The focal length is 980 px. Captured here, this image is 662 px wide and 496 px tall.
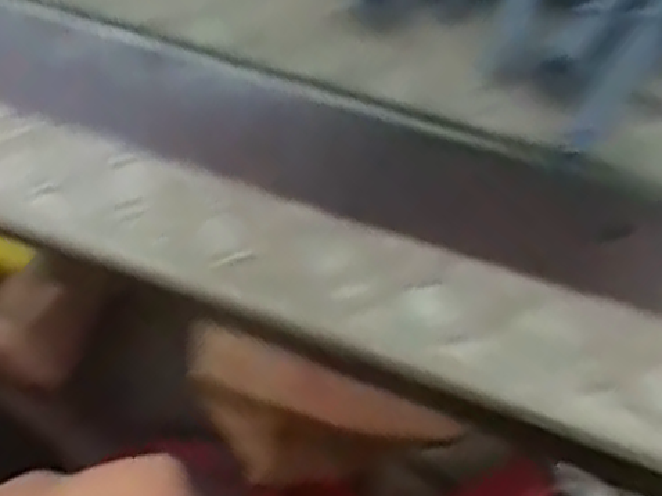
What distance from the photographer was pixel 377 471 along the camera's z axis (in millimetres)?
978

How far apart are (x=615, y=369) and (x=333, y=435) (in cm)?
74.0

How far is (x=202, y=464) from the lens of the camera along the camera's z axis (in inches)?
39.98

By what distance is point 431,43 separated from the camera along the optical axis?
358 millimetres

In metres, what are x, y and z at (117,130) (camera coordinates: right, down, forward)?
(-0.073, -0.040, 0.327)

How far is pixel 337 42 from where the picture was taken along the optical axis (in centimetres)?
36.0

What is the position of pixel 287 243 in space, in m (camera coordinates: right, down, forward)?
(-0.014, -0.002, 0.319)

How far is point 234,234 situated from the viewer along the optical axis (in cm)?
31.8

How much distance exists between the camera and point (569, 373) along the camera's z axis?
0.306 meters

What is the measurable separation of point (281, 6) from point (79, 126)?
0.091 m

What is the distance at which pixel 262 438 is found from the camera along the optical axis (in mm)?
1036

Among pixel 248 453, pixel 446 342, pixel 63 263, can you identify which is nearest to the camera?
pixel 446 342

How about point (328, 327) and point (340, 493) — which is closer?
point (328, 327)

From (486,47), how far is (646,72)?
54 mm

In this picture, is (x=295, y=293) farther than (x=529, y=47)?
No

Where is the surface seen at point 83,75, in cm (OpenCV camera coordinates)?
(-8.4, -5.9, 32.8)

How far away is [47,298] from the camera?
93.1 cm

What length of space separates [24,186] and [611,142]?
0.198 m

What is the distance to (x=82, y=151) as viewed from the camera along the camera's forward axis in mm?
328

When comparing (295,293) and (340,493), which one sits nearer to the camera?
(295,293)

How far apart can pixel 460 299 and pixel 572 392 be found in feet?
0.140

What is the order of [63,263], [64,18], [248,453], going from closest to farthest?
1. [64,18]
2. [63,263]
3. [248,453]
